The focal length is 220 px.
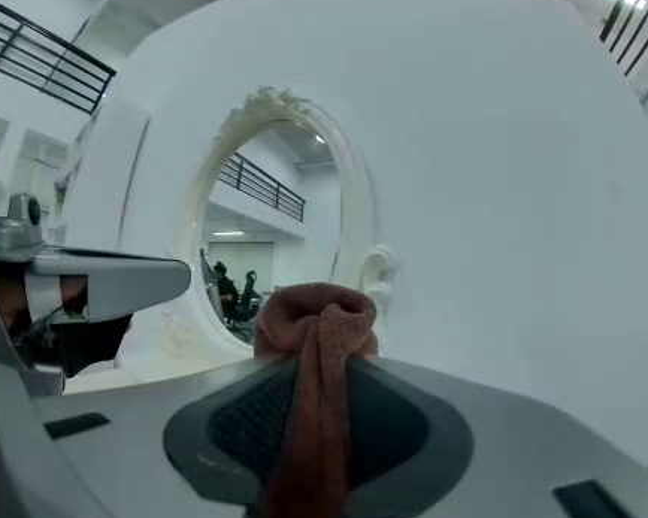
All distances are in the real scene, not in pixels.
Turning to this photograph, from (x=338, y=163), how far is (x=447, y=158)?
0.21m

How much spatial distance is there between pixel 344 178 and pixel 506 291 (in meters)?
0.36

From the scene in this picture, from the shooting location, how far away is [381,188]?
0.41 meters

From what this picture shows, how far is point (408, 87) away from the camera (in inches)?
15.99

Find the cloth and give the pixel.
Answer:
[312,359]

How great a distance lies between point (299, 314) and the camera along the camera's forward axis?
11.4 centimetres

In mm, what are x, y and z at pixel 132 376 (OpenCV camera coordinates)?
(-498, 318, 451)

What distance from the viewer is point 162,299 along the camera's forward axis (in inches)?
5.20

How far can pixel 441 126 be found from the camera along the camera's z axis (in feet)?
1.24

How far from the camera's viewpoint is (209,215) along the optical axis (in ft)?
1.98

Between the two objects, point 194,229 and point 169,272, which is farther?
point 194,229

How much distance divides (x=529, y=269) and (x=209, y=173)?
788 mm

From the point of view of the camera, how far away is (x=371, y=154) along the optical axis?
16.62 inches

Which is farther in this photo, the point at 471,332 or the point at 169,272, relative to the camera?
the point at 471,332

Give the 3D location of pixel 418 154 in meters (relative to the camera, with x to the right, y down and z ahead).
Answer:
(0.185, -0.201, 0.392)

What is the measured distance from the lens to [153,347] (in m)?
0.60

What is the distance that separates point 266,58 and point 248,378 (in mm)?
868

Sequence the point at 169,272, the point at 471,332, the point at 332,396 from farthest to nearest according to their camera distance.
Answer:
the point at 471,332 → the point at 169,272 → the point at 332,396
